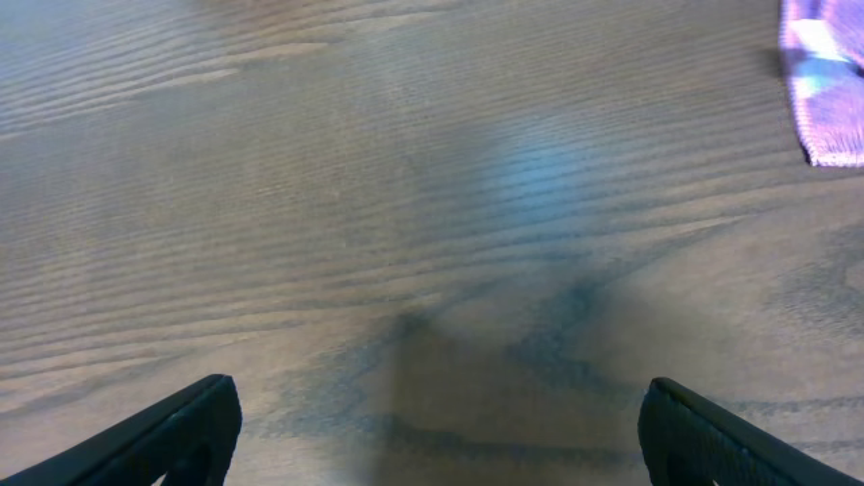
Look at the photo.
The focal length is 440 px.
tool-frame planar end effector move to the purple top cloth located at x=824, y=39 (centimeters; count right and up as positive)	[+19, +7]
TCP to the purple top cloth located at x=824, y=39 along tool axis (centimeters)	17
